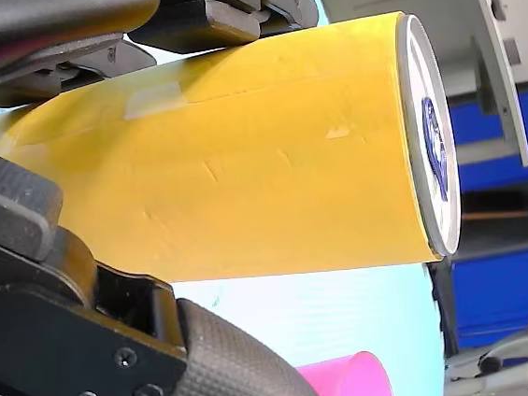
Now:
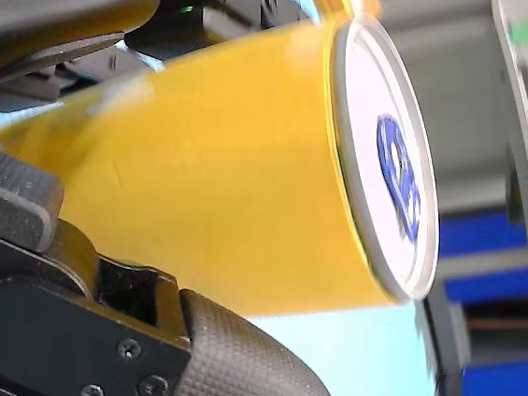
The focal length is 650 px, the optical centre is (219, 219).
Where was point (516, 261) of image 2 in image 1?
[494, 151]
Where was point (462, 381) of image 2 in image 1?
[452, 275]
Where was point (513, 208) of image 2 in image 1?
[485, 100]
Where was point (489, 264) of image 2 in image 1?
[467, 156]
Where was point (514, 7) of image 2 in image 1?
out of view
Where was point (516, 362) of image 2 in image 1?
[505, 252]
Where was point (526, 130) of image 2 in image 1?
[491, 24]
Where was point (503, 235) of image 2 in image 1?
[478, 126]
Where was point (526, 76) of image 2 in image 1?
out of view
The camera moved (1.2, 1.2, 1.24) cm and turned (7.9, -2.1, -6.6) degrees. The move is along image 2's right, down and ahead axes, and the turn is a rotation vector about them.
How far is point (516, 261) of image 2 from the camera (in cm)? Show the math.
Same point in image 1: (494, 151)
Lens distortion: too large to triangulate
Depth ≈ 166.0 cm
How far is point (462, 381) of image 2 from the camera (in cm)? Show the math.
Same point in image 1: (452, 275)
Lens distortion: too large to triangulate
Depth ≈ 287.6 cm
